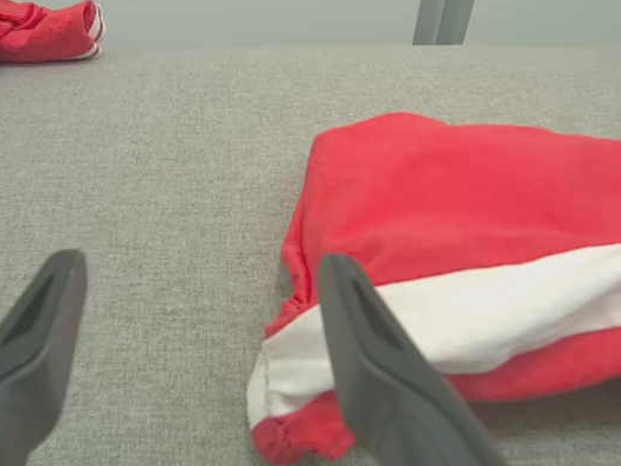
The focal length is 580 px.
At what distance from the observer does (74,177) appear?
0.896 ft

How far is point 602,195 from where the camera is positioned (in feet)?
0.706

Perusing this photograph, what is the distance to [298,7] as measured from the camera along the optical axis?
73.1cm

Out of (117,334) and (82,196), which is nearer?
(117,334)

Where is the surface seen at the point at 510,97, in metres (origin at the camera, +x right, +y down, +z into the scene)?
(0.116, -0.081, 0.376)

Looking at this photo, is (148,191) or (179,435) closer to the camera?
(179,435)

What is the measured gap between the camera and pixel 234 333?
21.0 cm

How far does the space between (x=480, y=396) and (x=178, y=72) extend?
301 mm

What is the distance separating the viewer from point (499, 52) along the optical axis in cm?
45.2

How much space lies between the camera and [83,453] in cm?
17.0

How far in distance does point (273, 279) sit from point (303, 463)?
75 mm

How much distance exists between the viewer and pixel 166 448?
17.5 cm

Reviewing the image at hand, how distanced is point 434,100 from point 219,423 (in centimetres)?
25.1

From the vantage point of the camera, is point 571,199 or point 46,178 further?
point 46,178

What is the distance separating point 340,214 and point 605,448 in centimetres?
10.7

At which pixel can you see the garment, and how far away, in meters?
[551,223], 0.200 meters

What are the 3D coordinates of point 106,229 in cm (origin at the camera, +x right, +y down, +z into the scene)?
(-8.9, -0.2, 24.5)

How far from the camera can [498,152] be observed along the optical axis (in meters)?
0.224
